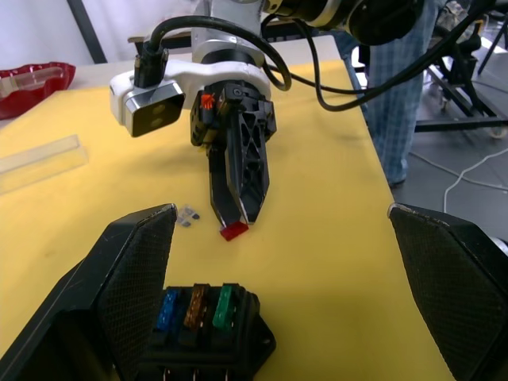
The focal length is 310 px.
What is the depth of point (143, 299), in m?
0.074
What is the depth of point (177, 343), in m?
0.141
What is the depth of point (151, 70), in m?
0.204
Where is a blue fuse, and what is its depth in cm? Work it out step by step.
Pixel: (164, 317)
Edge pixels: (161, 330), (173, 289)
Apparent span = sqrt((173 - 161)^2 + (330 - 289)^2) = 43 px
Real span: about 2.1 cm
Distance = focal length * real span / apparent span = 310 * 2.1 / 43 = 15.1 cm
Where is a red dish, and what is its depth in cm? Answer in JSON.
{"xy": [20, 101], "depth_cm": 55.5}
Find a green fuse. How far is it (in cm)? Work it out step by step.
Pixel: (225, 311)
Edge pixels: (222, 329), (226, 285)
Apparent span = sqrt((226 - 222)^2 + (329 - 285)^2) = 44 px
Real span: about 2.0 cm
Distance = focal length * real span / apparent span = 310 * 2.0 / 44 = 14.1 cm
